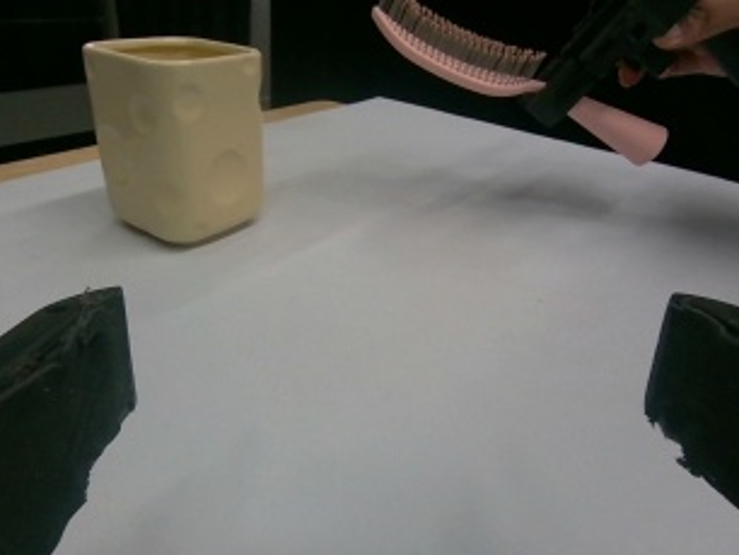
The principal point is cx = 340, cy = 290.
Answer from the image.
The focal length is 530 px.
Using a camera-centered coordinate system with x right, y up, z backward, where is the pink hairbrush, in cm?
(10.3, 15.3, -35.7)
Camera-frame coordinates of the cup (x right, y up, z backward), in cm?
(-8.7, 10.8, -27.1)
